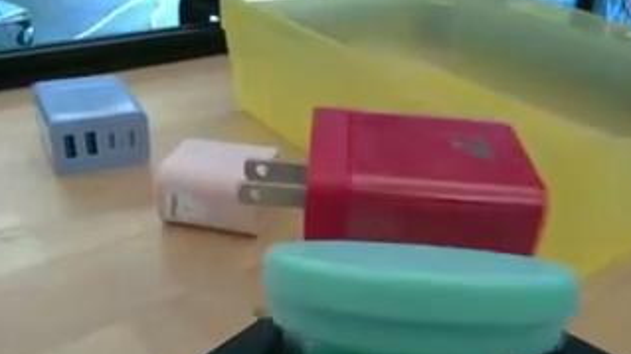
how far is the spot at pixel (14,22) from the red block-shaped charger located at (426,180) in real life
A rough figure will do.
Around 3340 mm, point to point.
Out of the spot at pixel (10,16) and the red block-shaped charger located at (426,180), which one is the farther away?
Looks like the spot at pixel (10,16).
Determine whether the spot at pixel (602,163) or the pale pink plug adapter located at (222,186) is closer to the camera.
The spot at pixel (602,163), it seems.
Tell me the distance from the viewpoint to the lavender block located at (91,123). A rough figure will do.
The lavender block located at (91,123) sits about 307 mm away.
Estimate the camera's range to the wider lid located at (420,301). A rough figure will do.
Somewhere near 74 mm.
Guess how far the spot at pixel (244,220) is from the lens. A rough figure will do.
The spot at pixel (244,220) sits about 264 mm away.
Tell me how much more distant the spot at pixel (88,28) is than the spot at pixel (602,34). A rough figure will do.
By about 3086 mm.
